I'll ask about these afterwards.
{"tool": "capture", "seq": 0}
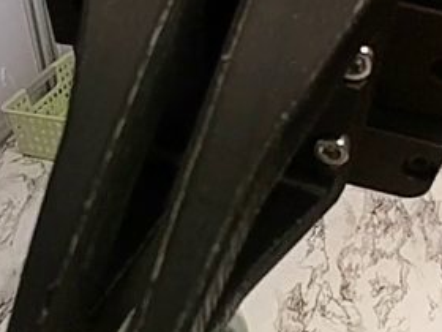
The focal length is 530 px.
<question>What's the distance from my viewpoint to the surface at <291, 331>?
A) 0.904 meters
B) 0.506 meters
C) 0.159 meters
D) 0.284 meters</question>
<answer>B</answer>
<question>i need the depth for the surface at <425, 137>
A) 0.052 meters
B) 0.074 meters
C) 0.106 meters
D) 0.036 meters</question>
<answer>C</answer>
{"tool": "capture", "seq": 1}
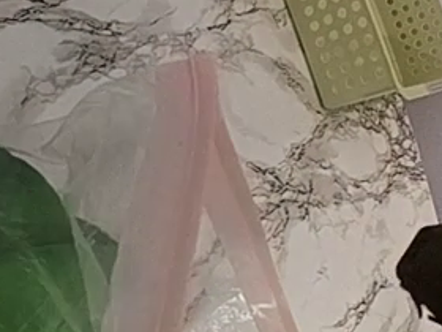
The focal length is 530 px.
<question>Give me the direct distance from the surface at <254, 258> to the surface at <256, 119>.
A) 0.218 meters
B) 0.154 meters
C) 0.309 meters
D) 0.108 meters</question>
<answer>D</answer>
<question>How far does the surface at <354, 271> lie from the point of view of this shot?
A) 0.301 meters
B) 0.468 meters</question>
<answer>B</answer>
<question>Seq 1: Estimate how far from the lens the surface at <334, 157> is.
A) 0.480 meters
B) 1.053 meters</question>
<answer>A</answer>
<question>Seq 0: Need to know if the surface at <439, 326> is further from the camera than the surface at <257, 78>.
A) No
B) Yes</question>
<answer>B</answer>
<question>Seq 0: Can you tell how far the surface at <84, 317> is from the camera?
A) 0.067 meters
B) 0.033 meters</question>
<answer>A</answer>
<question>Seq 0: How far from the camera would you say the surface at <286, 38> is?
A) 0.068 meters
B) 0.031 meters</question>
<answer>A</answer>
